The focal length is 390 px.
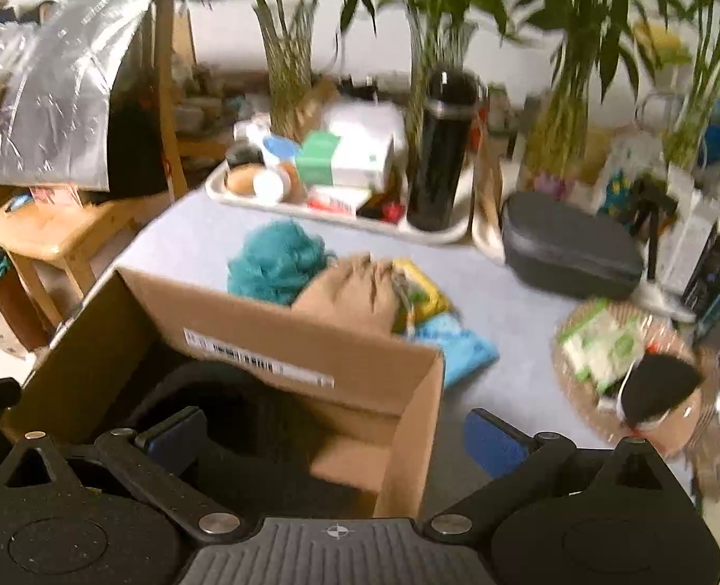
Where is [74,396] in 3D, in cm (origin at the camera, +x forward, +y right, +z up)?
(23.8, -21.7, -7.6)

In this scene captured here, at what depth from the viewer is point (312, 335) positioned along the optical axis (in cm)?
25.7

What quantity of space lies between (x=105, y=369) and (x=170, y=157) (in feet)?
2.33

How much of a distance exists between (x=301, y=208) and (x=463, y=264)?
0.817ft

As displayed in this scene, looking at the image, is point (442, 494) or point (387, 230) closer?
point (442, 494)

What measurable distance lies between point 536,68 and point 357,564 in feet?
3.76

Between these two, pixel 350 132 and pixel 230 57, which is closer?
pixel 350 132

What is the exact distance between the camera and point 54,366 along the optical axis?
21.9cm

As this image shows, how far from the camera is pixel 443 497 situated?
323mm

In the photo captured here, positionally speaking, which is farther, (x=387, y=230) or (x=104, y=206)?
(x=104, y=206)

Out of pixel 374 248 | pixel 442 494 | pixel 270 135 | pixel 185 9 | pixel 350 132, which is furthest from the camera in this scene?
pixel 185 9

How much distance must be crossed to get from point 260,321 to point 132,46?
691 mm

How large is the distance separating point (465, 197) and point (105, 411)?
584 mm

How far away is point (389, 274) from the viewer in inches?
15.91

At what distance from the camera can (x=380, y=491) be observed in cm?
30.5

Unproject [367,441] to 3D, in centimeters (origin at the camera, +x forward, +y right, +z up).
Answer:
(34.1, 0.8, -13.3)

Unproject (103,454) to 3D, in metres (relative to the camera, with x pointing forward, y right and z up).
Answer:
(0.064, -0.053, -0.033)

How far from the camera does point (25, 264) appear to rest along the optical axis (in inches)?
30.47

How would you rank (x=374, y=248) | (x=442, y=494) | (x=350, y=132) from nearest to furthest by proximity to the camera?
(x=442, y=494), (x=374, y=248), (x=350, y=132)

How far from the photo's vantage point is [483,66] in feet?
3.02

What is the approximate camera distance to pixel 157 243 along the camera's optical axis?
541mm

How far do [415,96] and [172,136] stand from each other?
576 millimetres

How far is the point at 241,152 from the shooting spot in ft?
2.07
